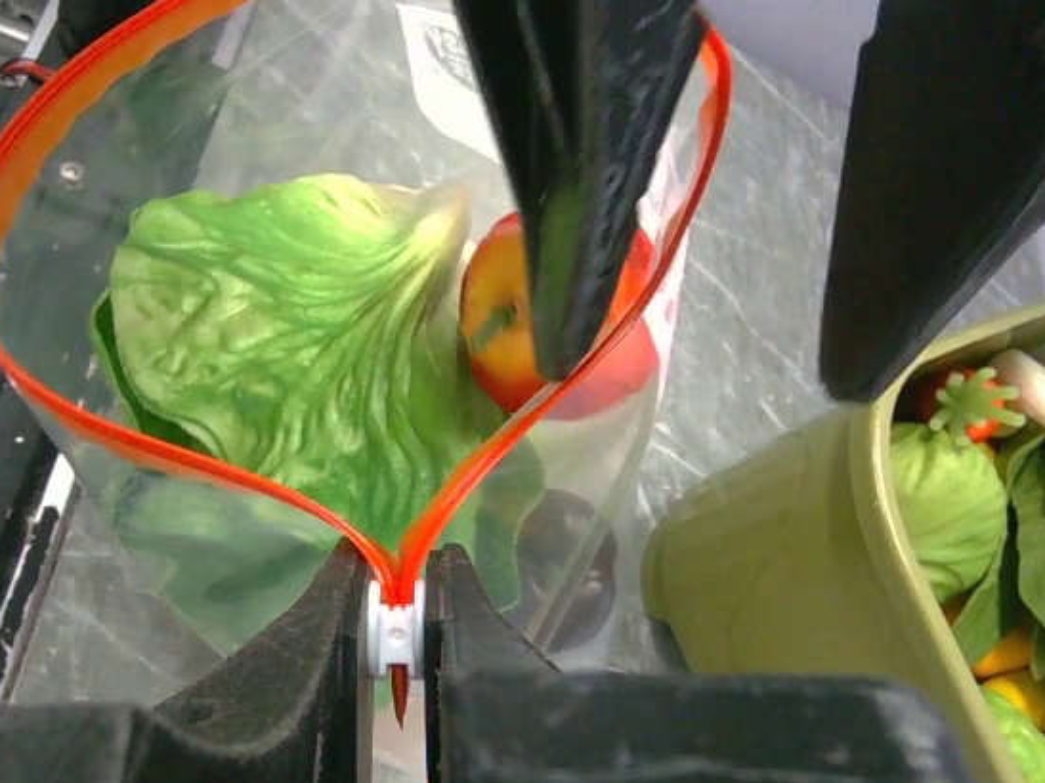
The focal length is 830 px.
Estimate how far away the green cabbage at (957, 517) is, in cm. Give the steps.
True span ≈ 7.9 cm
Edge pixels: (927, 426), (979, 582)
Span in pixels = √((979 − 927)² + (582 − 426)²) = 164 px
Distance = focal length × true span ÷ span in pixels = 830 × 7.9 ÷ 164 = 40.0 cm
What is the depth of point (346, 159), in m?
0.453
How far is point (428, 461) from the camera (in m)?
0.193
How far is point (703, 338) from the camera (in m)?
0.528
